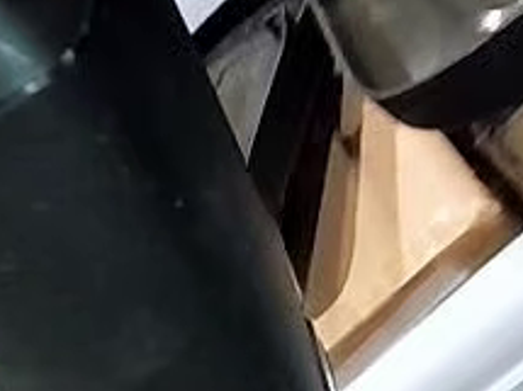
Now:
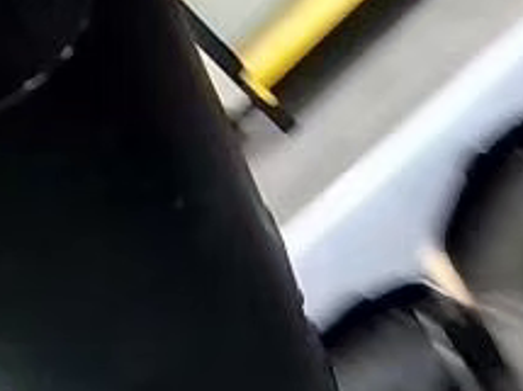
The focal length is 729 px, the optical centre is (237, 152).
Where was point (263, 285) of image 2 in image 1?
on the gripper
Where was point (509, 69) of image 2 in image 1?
out of view
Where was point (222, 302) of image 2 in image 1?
on the gripper
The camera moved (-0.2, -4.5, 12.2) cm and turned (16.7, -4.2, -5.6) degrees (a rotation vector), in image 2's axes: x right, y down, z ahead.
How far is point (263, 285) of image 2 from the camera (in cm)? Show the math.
Match in image 1: it moves with the camera, so can't triangulate
Depth by eye ≈ 6.8 cm
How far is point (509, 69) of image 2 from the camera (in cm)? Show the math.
Match in image 1: out of view, so can't triangulate
Depth by eye ≈ 37.0 cm
